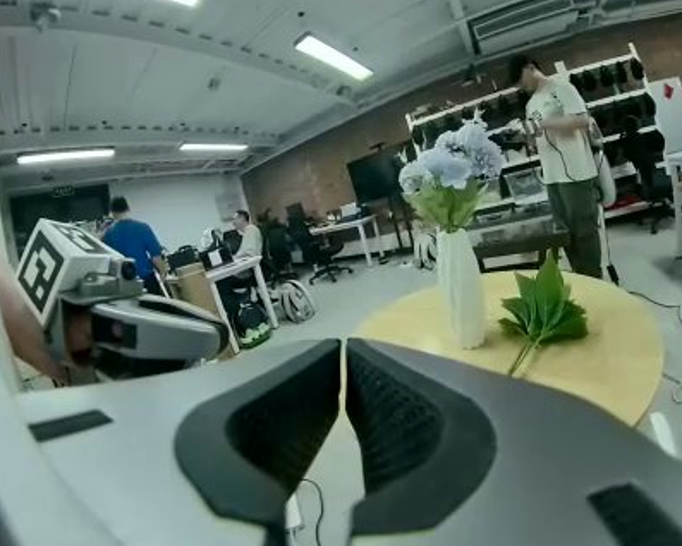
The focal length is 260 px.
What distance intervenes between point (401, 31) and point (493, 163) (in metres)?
3.268

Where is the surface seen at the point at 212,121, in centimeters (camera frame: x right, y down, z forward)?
(-210.4, -233.3, 342.3)

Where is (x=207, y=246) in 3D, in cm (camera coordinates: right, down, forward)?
(-207.1, -35.2, 376.8)

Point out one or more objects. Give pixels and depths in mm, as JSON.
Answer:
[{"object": "vase", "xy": [459, 287], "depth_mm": 404}]

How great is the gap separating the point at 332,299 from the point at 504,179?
8.390ft

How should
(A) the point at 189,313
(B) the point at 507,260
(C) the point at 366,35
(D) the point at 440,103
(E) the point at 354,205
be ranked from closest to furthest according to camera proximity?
(A) the point at 189,313, (B) the point at 507,260, (C) the point at 366,35, (D) the point at 440,103, (E) the point at 354,205

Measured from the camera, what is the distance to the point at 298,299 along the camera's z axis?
106.99 inches

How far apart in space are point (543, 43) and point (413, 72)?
6.494 feet

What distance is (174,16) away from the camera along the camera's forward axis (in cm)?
122.7

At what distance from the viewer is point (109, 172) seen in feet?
11.265

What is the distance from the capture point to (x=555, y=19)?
1.569m

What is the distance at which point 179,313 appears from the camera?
227 mm

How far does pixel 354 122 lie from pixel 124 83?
3438mm

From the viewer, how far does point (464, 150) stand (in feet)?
1.053

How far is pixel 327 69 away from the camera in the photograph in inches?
109.82

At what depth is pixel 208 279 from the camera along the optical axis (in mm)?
2131

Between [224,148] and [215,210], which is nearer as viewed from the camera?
[224,148]

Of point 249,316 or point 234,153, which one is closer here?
point 249,316
